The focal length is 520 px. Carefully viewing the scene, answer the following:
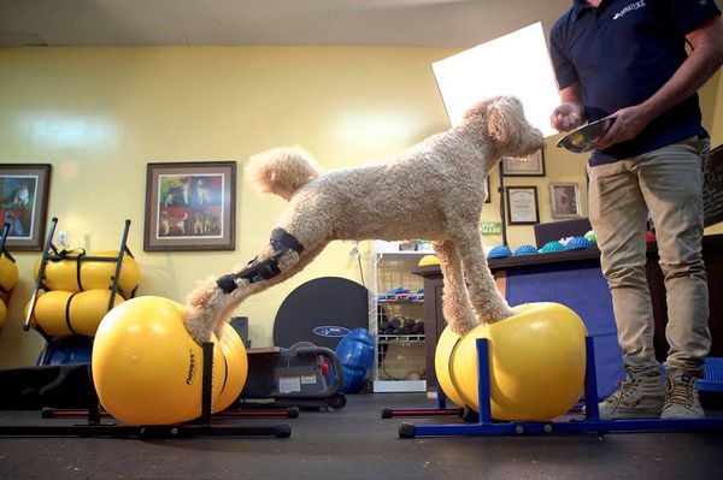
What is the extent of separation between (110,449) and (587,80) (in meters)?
1.59

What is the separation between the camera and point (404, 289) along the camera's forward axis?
3580 millimetres

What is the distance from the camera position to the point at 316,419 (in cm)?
179

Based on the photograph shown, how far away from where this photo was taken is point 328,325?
3602mm

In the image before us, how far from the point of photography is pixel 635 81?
4.67 ft

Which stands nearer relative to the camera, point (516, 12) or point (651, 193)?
point (651, 193)

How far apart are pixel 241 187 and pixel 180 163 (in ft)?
1.64

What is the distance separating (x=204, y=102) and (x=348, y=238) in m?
3.27

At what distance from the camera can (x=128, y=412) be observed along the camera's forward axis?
1215 mm

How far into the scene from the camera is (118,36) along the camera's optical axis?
4.04 m

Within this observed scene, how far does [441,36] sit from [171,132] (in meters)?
2.25

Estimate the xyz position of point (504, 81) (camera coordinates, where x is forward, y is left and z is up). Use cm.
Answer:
(346, -94, 105)

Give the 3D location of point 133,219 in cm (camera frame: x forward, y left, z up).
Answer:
(390, 170, 15)

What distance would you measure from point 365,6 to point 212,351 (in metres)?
3.21

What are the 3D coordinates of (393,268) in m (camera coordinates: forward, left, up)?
(3.88, -0.24, -0.21)

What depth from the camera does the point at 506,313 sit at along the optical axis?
1.27 metres

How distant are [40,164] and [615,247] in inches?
160

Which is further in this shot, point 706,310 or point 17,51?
point 17,51

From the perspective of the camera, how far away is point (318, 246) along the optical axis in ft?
4.12

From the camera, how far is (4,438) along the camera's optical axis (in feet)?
4.33

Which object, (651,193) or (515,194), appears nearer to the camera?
(651,193)
